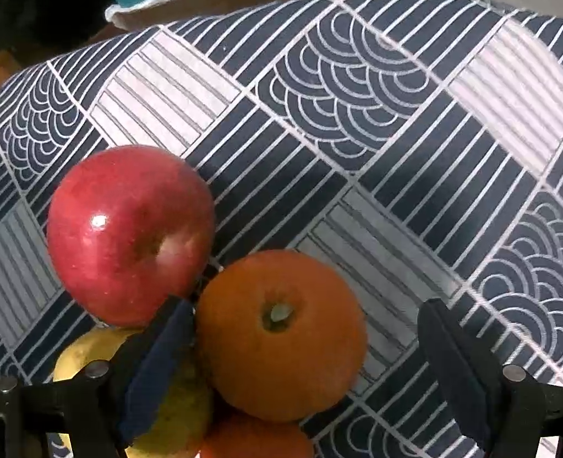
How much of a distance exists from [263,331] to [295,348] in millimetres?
11

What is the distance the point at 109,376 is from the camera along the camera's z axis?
72 millimetres

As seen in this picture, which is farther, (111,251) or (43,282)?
(43,282)

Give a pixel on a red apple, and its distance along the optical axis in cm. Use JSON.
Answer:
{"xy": [130, 234], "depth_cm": 10.4}

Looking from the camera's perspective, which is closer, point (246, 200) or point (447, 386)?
point (447, 386)

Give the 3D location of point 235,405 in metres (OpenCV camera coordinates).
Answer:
(-0.017, 0.062, 0.107)

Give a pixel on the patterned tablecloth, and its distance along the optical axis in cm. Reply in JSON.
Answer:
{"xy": [427, 144], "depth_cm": 15.1}

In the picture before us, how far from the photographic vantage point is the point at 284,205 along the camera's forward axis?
16.0cm

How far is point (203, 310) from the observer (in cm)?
11.1

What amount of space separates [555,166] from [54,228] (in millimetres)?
235

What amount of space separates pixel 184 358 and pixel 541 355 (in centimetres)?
15.7

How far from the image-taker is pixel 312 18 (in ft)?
0.513

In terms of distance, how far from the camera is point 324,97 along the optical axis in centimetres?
16.1

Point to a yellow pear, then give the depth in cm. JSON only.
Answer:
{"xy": [168, 413], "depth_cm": 9.6}

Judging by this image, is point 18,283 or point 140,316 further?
point 18,283

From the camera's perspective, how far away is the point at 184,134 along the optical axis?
172mm

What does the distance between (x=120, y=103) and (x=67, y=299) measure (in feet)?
0.384

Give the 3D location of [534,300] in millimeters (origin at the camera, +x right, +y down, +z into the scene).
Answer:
(120, 36, 127)

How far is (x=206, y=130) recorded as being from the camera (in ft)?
0.560

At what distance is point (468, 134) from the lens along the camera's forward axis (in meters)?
0.147
